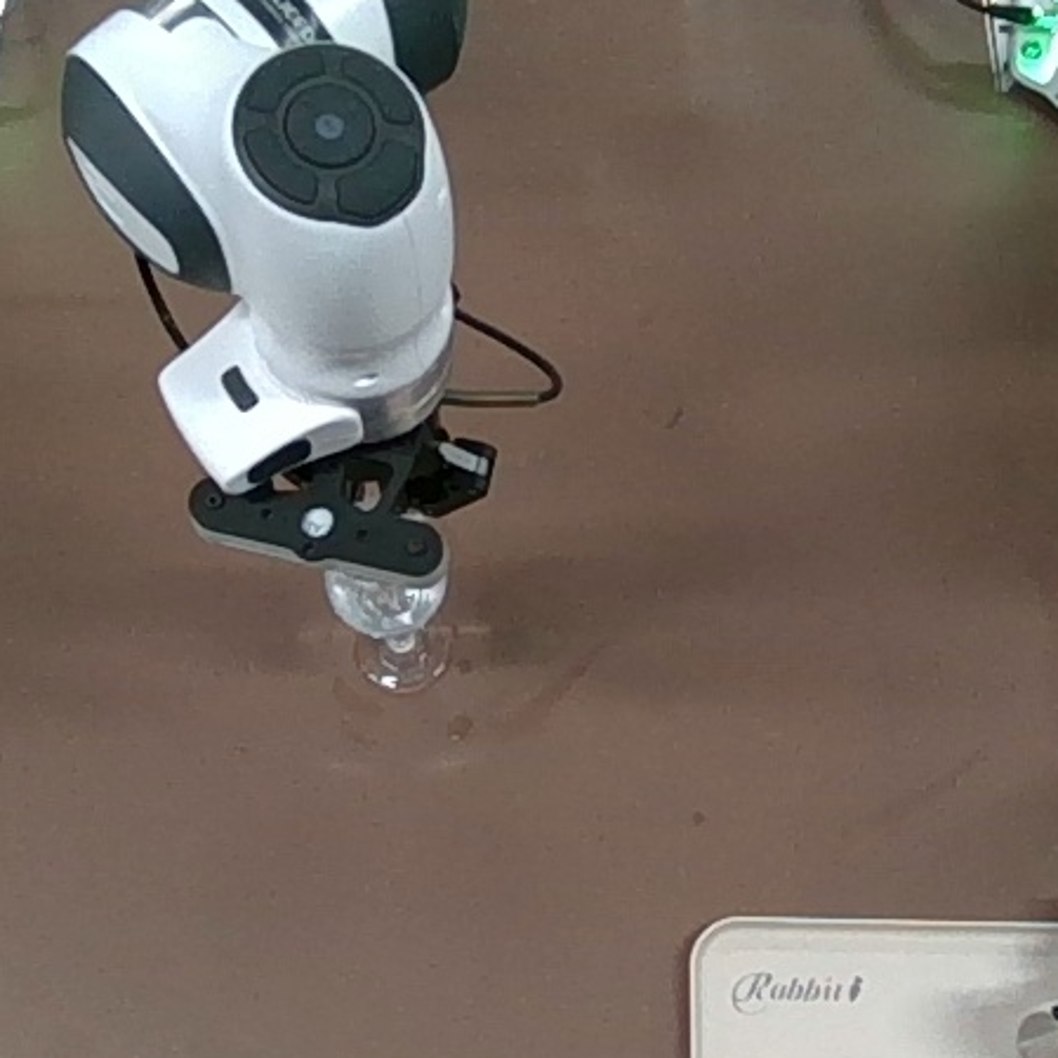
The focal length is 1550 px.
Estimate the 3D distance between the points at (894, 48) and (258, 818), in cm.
83.2
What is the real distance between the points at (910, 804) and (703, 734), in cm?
15.1
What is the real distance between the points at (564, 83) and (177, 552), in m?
0.514
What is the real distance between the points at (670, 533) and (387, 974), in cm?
38.3
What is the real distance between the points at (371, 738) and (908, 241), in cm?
59.2
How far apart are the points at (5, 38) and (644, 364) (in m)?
0.629
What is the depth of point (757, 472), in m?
1.181
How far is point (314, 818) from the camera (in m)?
1.094
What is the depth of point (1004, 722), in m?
1.108
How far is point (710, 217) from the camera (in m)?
1.259
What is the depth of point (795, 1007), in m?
1.034
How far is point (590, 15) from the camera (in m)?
1.319
